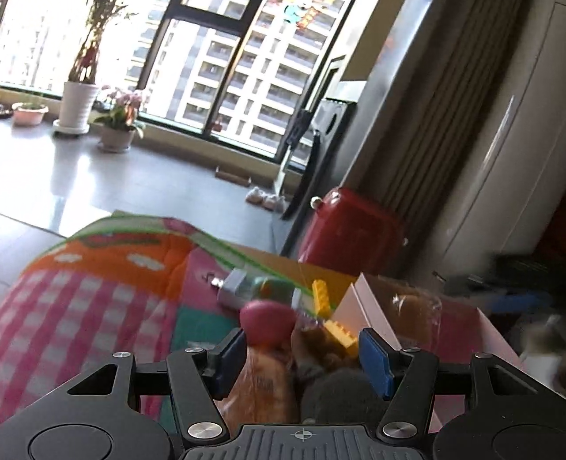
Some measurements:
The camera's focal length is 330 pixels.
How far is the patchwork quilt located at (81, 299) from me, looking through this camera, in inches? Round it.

About 9 inches from the camera.

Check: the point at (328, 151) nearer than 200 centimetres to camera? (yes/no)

yes

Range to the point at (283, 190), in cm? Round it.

Roughly 222 centimetres from the viewpoint.

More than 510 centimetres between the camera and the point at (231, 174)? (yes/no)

no

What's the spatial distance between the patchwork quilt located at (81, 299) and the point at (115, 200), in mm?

Around 1586 millimetres, point to point.

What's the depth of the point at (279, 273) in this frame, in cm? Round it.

Roughly 40 centimetres.

